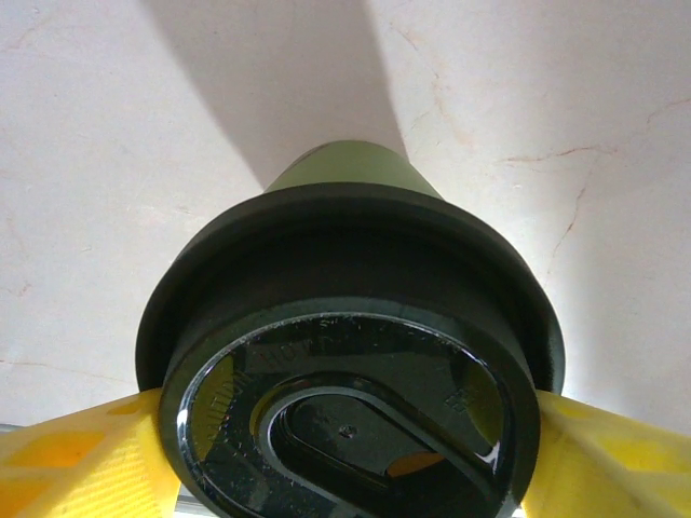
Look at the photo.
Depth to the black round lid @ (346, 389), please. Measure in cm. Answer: About 7.4 centimeters
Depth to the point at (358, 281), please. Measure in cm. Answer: About 6.6 centimeters
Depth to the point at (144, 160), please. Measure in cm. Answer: About 17.8 centimeters
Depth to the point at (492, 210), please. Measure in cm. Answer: About 18.5 centimeters
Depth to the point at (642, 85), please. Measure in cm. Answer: About 15.9 centimeters
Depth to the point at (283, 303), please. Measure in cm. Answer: About 6.5 centimeters
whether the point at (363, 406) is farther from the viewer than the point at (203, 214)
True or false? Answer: False
